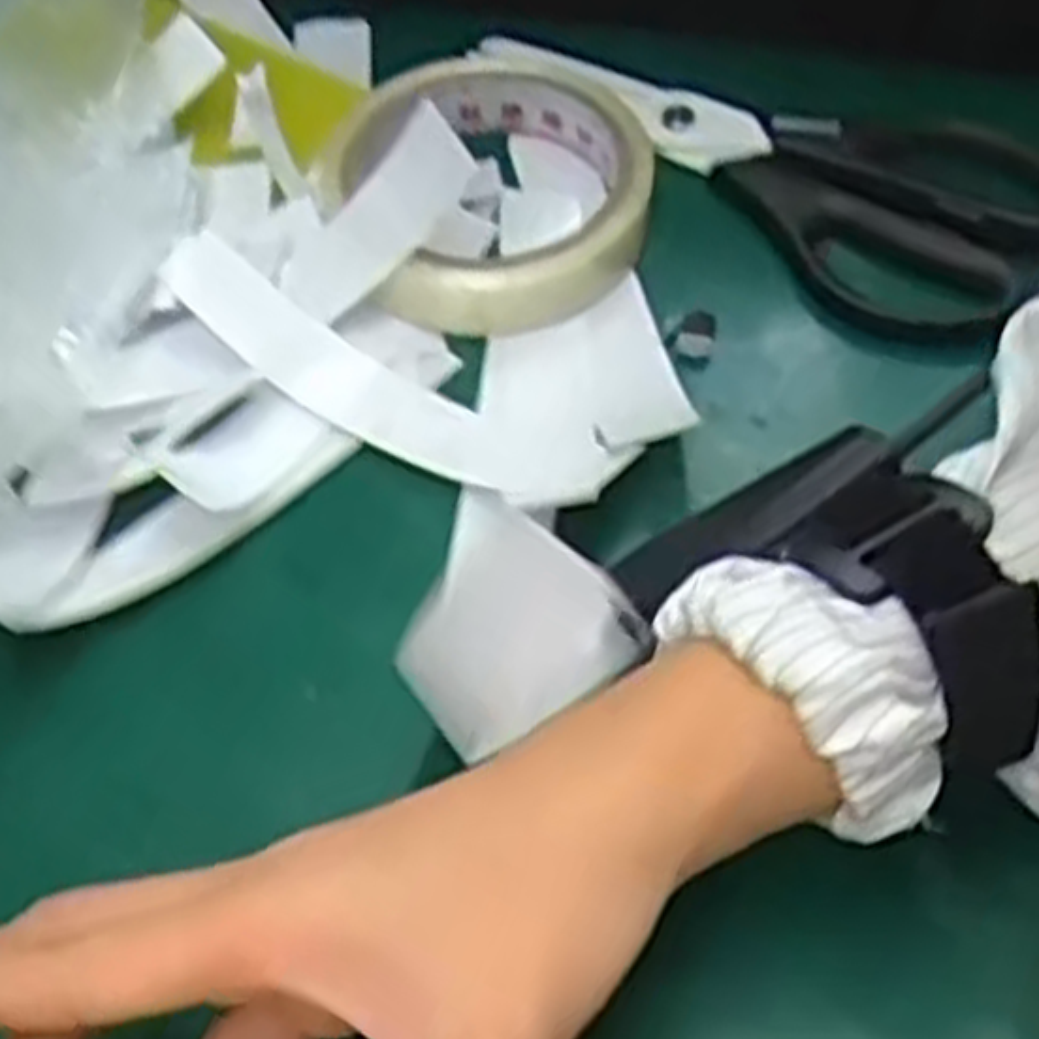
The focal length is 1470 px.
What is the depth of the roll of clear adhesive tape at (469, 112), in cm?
43.0
